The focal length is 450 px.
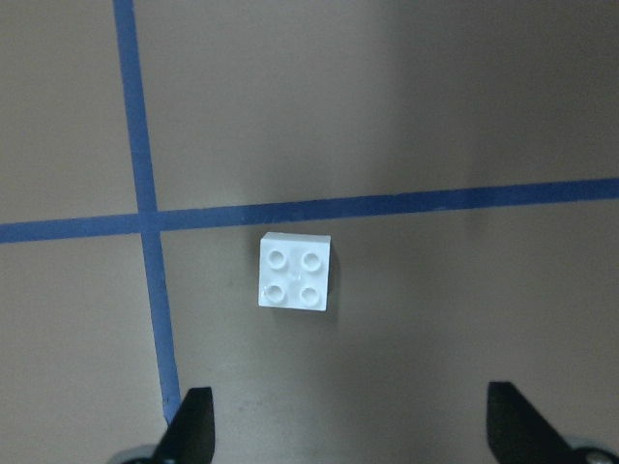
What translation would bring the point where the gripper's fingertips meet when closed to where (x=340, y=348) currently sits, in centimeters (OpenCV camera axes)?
(0.2, 0.1, 7.0)

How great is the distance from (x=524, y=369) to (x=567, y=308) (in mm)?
37

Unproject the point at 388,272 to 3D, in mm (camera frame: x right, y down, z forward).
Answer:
(38, 19, 223)

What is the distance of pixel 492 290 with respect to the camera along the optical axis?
22.2 centimetres

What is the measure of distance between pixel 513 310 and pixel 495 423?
9.7 centimetres

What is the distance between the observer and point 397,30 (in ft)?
0.680

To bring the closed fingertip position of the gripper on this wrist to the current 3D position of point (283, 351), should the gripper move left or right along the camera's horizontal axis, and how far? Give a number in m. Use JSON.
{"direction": "left", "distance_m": 0.027}

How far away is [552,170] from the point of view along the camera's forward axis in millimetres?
213

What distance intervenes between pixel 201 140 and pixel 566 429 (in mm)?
236

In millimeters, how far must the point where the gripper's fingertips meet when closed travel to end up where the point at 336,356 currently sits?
71

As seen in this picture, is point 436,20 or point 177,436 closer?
point 177,436

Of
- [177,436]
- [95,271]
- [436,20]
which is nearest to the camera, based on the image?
[177,436]

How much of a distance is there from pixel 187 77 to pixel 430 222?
5.38 inches

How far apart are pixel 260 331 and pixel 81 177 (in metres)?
0.118

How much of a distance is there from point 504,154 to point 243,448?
20.1cm

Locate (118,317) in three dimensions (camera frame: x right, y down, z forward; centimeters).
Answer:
(-10.1, 4.4, 23.3)

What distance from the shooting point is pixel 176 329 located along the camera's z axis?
233mm

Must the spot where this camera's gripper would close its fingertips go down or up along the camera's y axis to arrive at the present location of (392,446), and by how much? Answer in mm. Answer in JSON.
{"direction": "down", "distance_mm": 54}

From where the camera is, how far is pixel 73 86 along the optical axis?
0.713 ft

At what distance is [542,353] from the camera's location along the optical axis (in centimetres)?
22.6

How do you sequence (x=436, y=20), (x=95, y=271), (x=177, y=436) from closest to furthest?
(x=177, y=436) → (x=436, y=20) → (x=95, y=271)

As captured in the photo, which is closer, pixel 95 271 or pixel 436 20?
pixel 436 20

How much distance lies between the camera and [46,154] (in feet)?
0.731

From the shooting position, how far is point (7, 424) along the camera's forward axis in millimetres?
245

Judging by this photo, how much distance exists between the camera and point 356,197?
21.8 centimetres

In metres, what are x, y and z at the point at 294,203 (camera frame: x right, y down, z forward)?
(-0.009, -0.015, 0.220)

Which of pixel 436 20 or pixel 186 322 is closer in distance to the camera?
pixel 436 20
